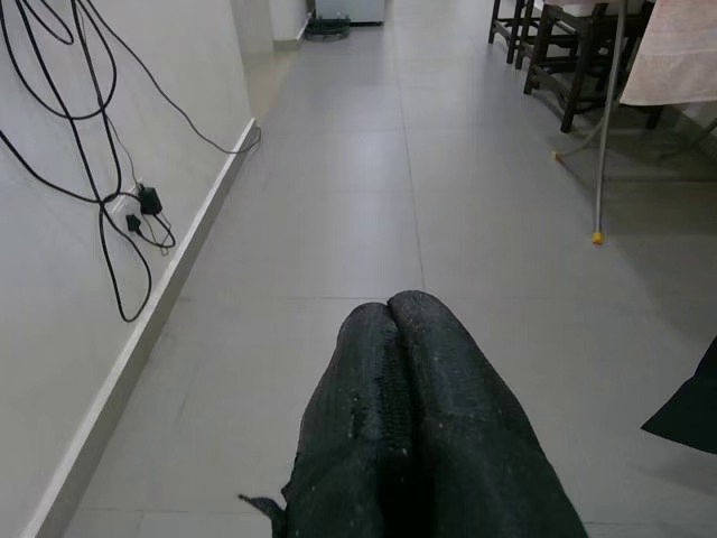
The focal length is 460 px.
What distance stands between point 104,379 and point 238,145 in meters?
1.018

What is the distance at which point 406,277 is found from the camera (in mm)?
1202

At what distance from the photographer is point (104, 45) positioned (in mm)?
847

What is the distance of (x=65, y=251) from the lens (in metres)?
0.773

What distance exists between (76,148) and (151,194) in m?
0.230

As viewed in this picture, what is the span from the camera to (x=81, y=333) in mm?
826

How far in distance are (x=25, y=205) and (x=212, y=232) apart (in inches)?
27.94

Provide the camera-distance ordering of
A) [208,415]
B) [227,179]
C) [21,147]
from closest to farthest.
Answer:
1. [21,147]
2. [208,415]
3. [227,179]

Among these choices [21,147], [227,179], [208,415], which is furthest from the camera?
[227,179]

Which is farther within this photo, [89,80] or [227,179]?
[227,179]

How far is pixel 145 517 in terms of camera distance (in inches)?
30.77

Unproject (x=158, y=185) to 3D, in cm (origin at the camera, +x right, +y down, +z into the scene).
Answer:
(-48.6, -19.9, 108.5)

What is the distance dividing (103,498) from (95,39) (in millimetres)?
821

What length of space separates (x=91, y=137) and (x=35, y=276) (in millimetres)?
279

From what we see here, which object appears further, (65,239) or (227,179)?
(227,179)

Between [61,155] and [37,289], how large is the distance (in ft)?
0.731

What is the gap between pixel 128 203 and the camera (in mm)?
954

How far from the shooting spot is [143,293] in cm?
103.3

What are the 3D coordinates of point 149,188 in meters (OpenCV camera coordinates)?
(-0.471, -0.177, 1.008)

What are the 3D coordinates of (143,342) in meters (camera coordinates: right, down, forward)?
(-0.488, 0.164, 1.018)

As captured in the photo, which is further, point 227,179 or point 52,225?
point 227,179

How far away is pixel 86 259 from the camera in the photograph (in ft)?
2.722

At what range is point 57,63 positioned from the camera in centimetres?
72.7
